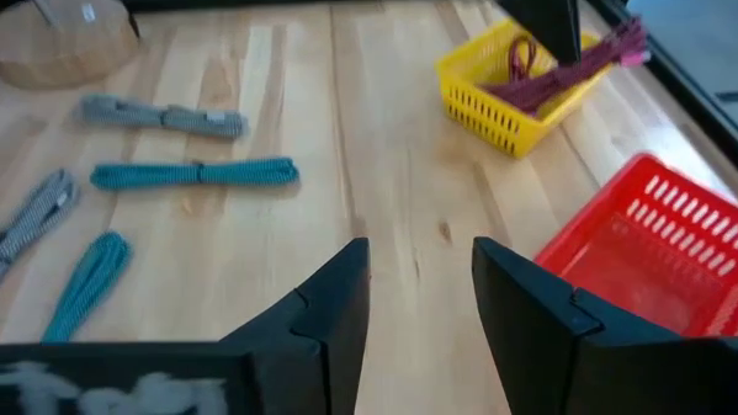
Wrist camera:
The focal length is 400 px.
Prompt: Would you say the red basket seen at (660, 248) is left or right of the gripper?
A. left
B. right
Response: B. right

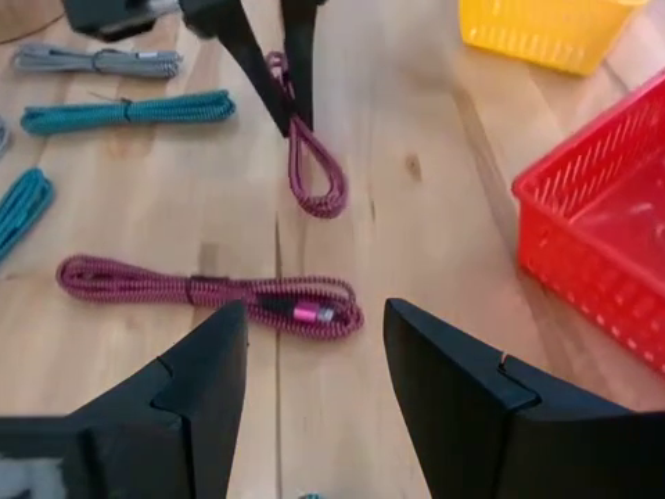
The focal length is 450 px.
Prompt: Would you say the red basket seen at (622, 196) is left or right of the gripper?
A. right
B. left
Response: A. right

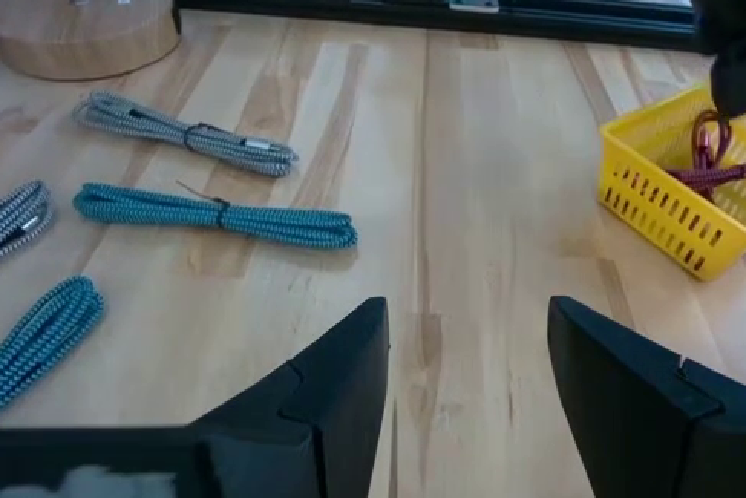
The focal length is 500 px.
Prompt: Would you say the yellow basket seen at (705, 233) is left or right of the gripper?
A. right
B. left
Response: A. right

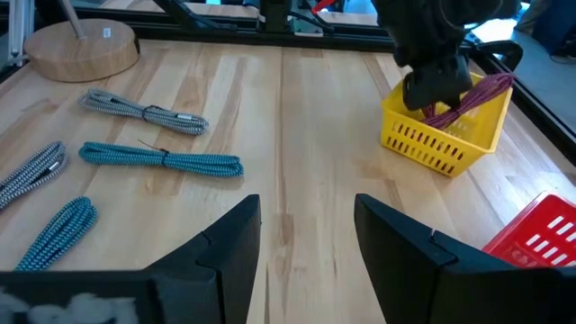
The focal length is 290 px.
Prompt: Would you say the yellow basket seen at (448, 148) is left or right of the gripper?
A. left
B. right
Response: B. right

